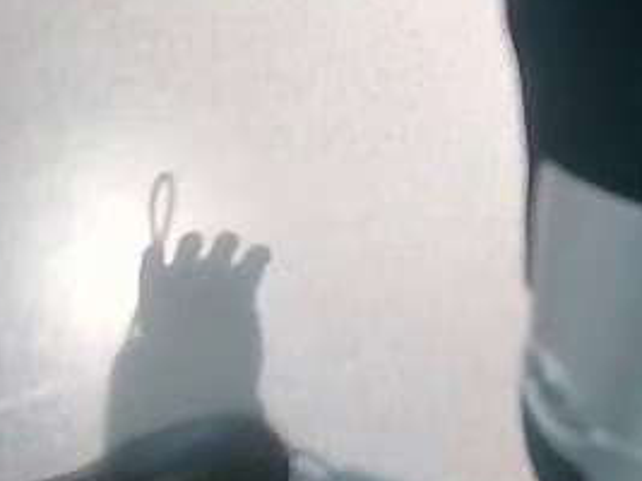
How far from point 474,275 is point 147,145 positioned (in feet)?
0.865

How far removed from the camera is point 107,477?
492 millimetres

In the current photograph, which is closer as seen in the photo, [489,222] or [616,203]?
[616,203]

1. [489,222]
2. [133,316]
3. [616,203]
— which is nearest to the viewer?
[616,203]

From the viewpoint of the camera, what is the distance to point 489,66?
62.2 cm

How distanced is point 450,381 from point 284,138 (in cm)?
21.6

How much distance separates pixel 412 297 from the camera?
562 mm

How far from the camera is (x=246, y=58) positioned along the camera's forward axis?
58.2 cm

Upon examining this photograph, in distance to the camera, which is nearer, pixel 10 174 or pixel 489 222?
pixel 10 174

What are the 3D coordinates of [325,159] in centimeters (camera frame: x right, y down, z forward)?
(0.3, -6.3, 57.6)

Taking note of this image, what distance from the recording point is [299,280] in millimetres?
549

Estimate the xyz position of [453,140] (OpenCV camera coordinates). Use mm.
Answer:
(105, -81, 600)

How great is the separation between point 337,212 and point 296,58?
0.131 m

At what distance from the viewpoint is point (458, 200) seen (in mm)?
588

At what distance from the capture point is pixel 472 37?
2.049ft

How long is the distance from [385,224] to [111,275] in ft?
0.671

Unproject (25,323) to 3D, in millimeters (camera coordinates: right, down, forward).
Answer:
(-199, 55, 503)

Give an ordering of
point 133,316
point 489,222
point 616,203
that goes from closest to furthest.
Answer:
1. point 616,203
2. point 133,316
3. point 489,222

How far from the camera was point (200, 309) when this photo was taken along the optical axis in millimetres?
529

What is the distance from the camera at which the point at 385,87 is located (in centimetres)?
60.0

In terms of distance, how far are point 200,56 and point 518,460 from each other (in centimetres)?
37.7

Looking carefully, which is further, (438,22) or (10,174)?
(438,22)

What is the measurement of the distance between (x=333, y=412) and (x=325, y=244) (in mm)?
118
